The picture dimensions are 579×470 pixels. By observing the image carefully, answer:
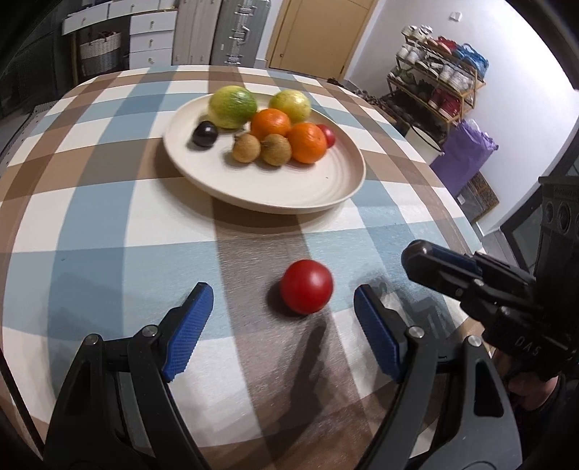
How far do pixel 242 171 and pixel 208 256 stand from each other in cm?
9.8

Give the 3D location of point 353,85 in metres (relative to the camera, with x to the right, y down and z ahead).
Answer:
(0.976, -1.959, 2.547)

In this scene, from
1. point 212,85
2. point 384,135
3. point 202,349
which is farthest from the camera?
point 384,135

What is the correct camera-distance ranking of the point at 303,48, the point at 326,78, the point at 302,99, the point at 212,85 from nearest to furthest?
1. the point at 302,99
2. the point at 212,85
3. the point at 303,48
4. the point at 326,78

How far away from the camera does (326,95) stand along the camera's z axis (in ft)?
1.54

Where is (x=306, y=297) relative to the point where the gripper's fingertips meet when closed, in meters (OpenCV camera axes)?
(0.015, 0.010, 0.003)

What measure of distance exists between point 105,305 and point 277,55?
3.03 m

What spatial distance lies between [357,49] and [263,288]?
11.324ft

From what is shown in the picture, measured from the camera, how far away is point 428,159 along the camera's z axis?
1.23m

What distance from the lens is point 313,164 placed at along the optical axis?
0.26 meters

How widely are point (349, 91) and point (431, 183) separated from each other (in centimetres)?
40.0

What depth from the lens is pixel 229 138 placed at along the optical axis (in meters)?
0.24

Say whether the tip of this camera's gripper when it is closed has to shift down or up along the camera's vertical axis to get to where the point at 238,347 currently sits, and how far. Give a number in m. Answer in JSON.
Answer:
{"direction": "down", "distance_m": 0.044}

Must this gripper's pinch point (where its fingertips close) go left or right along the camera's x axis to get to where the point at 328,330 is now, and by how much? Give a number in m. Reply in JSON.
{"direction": "right", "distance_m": 0.033}

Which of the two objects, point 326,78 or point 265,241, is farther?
point 326,78

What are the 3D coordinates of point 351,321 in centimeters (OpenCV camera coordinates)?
(5.3, 7.4, 15.8)

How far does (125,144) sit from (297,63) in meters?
2.98

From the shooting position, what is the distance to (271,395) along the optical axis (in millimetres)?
111

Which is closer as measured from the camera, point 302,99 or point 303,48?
point 302,99

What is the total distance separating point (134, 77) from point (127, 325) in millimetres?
503

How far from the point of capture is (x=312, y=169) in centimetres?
25.0

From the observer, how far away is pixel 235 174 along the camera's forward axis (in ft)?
0.69

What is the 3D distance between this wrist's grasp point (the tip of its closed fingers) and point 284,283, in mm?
13

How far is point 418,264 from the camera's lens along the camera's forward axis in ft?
0.39

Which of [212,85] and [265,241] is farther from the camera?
[212,85]

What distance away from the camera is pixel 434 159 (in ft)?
4.29

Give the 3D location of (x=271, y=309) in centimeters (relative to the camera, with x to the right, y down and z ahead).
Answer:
(-0.8, 5.8, 14.8)
